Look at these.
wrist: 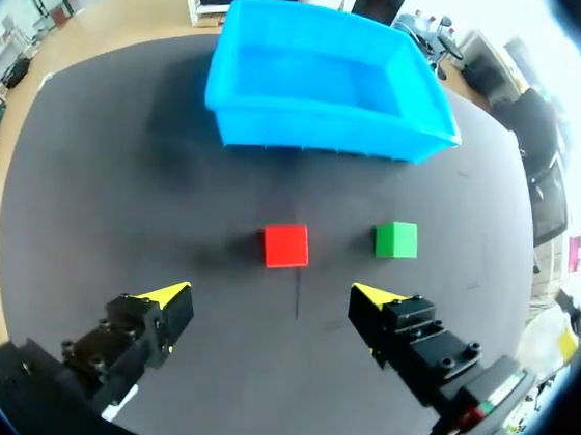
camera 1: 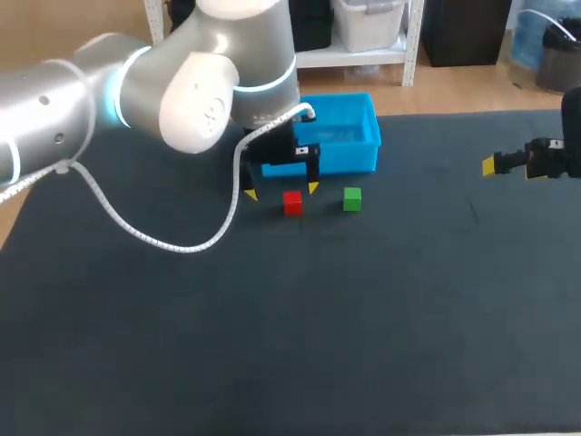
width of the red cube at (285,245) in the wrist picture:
3.2 centimetres
